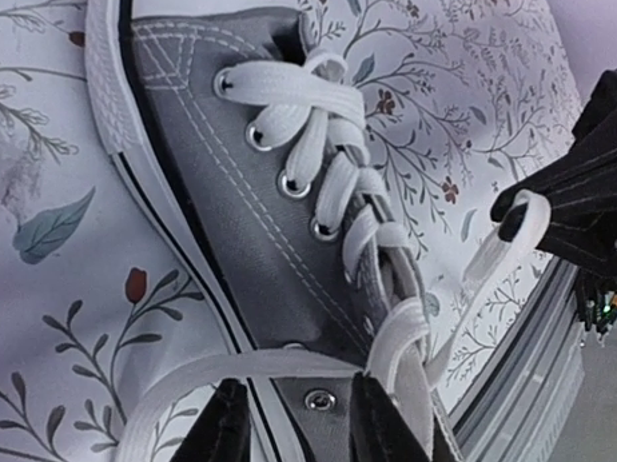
wrist cam says up or down from the tool axis for the shoe at <230, 122>?

Up

fingertips to the shoe at <230, 122>, forward component along the gripper's axis only?

About 5.2 cm

Say whether the arm needs to shift left or right to align with the shoe at <230, 122>.

Left

